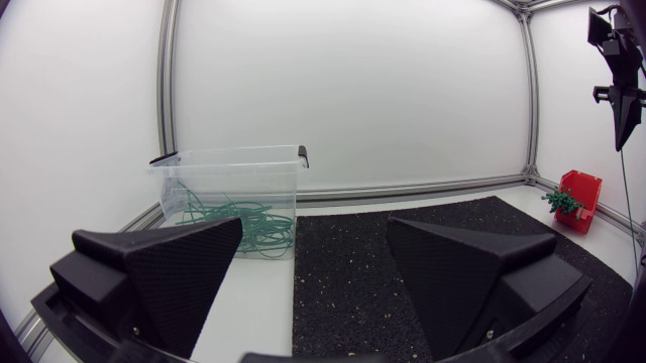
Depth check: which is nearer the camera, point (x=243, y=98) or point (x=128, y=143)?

point (x=128, y=143)

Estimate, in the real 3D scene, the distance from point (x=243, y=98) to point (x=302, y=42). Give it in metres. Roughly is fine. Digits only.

0.22

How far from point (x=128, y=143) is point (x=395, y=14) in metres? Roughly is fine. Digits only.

0.80

